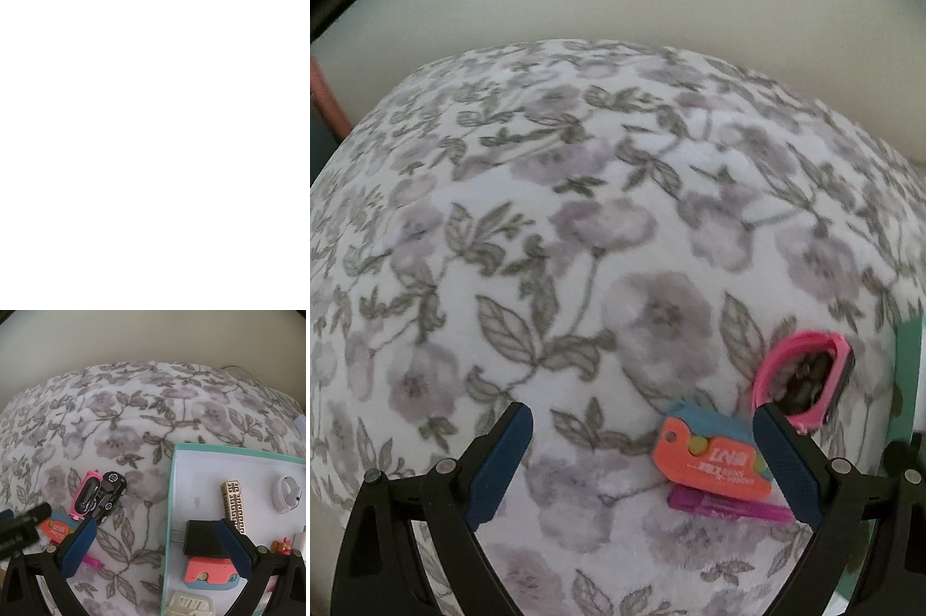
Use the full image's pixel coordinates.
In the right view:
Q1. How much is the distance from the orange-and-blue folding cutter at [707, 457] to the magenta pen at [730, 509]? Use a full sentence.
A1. Measured point to point, the orange-and-blue folding cutter at [707, 457] and the magenta pen at [730, 509] are 38 millimeters apart.

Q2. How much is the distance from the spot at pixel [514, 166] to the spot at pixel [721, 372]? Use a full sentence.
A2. Measured point to point, the spot at pixel [514, 166] and the spot at pixel [721, 372] are 201 millimeters apart.

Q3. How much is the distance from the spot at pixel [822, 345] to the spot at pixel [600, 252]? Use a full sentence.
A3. Measured point to point, the spot at pixel [822, 345] and the spot at pixel [600, 252] are 145 millimeters apart.

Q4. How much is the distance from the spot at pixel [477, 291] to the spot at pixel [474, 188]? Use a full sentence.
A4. Measured point to point, the spot at pixel [477, 291] and the spot at pixel [474, 188] are 86 millimeters apart.

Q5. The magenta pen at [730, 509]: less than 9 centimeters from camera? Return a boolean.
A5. False

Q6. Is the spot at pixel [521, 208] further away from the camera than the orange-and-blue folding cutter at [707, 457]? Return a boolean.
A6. True

